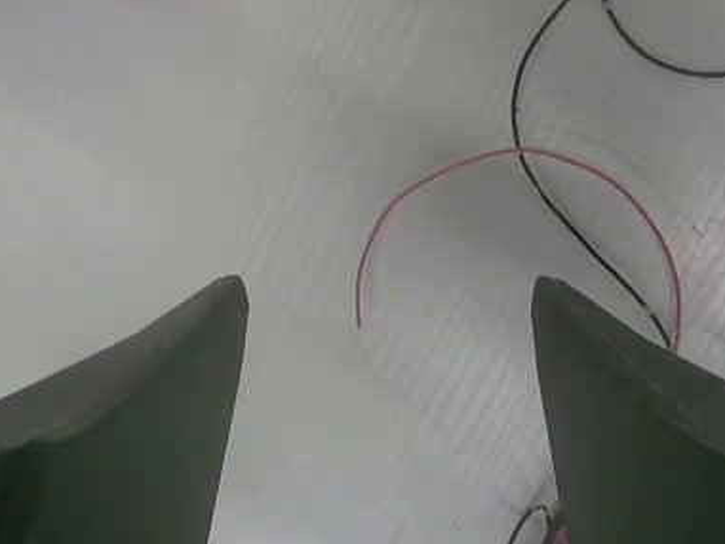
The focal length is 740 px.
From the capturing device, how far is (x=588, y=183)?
0.725ft

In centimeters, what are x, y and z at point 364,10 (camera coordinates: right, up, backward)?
(0.1, 8.3, -23.1)

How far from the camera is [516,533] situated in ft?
0.810

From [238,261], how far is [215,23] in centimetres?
8.0

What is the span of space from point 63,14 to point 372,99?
116 millimetres

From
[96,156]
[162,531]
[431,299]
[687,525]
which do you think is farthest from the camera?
[96,156]

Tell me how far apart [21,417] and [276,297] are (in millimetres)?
173

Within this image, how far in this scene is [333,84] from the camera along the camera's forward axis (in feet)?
0.779

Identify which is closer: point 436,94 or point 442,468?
point 436,94

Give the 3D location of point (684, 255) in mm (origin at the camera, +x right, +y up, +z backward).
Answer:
(96, 5, -217)

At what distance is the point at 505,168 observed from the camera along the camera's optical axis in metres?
0.227

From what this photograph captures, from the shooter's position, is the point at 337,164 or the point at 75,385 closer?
the point at 75,385

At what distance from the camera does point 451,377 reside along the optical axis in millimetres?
243

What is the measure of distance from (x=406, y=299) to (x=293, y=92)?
0.251 ft

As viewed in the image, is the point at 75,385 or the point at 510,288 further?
the point at 510,288

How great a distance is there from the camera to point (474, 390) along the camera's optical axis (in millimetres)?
242

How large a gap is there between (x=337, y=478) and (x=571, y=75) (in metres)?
0.153

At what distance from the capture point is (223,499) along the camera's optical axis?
10.83 inches

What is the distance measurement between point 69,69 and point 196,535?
0.646 ft

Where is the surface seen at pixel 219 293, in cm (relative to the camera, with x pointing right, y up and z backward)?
(-2.5, -0.3, -13.8)

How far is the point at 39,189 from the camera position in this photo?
27.4 centimetres

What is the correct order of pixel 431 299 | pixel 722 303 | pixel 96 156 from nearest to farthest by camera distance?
pixel 722 303 < pixel 431 299 < pixel 96 156

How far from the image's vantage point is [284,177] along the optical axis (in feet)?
0.812
